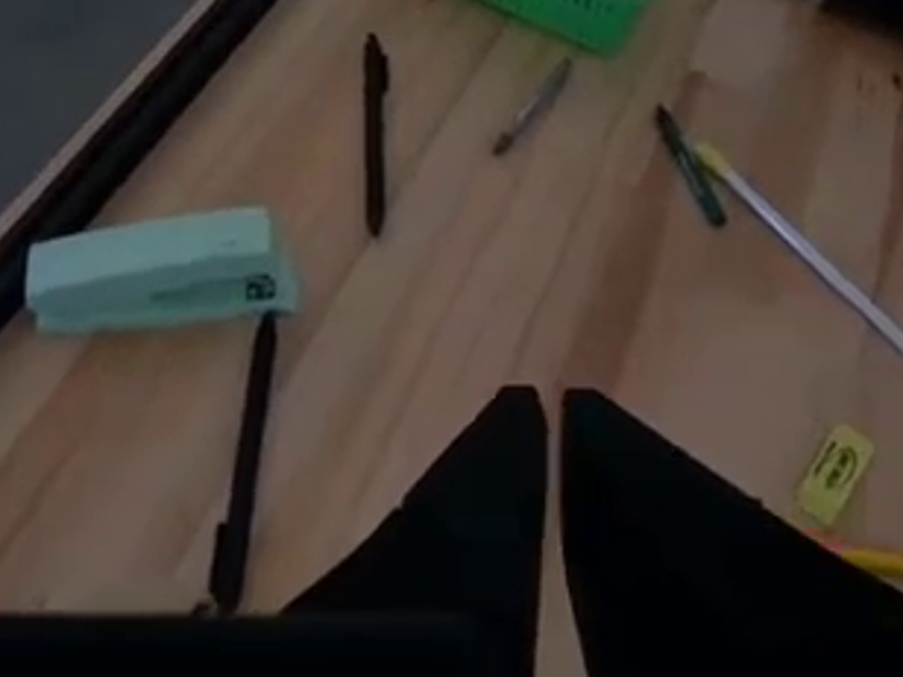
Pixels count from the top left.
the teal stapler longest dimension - 11.3 cm
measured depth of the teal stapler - 42.2 cm
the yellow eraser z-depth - 45.0 cm
